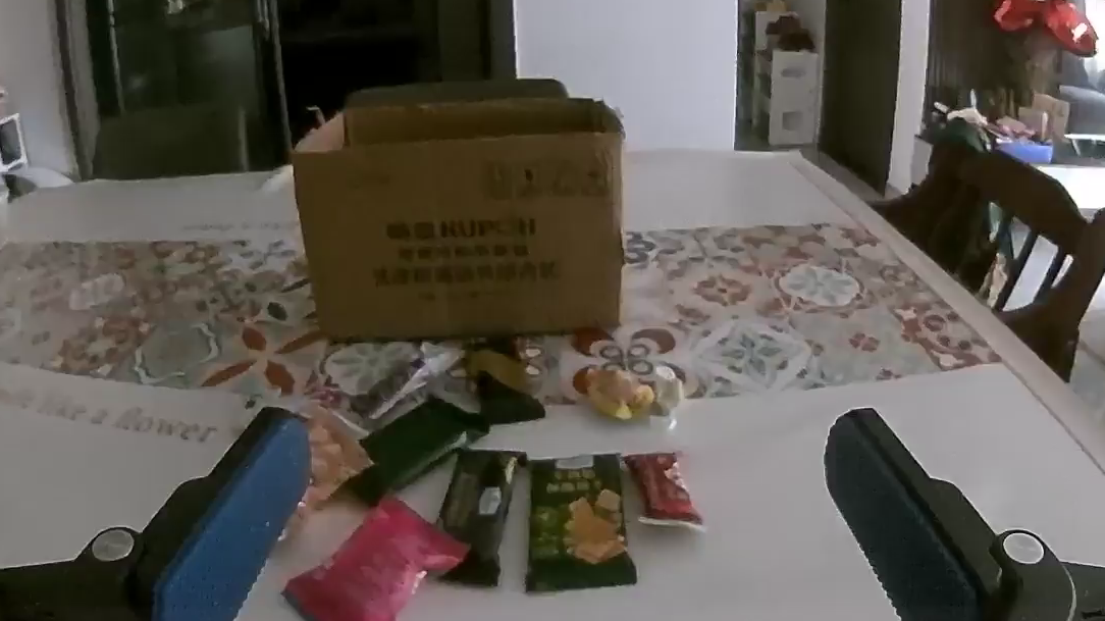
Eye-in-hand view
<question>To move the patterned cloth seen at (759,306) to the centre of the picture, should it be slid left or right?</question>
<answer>Left</answer>
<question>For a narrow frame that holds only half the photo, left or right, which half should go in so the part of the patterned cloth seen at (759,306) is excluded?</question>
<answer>Left</answer>
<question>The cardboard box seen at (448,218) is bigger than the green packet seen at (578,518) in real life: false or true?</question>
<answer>True</answer>
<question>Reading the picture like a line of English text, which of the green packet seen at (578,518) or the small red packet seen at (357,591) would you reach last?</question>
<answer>The green packet</answer>
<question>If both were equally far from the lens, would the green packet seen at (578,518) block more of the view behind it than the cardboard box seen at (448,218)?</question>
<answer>No</answer>
